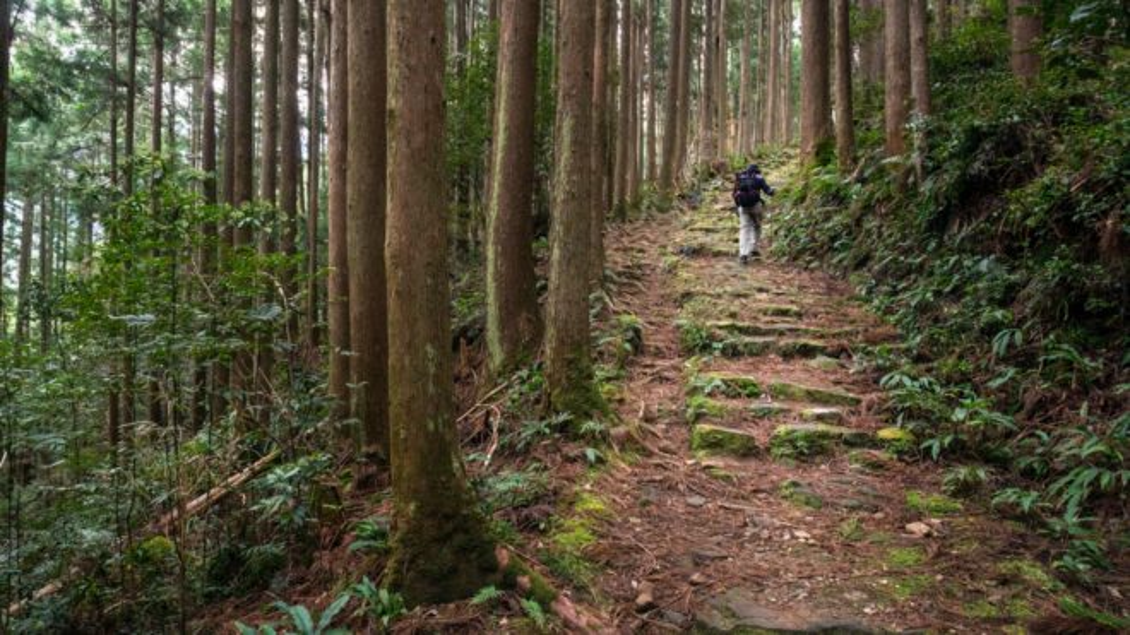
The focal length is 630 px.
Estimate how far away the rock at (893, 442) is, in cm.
496.9
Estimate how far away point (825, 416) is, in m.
5.443
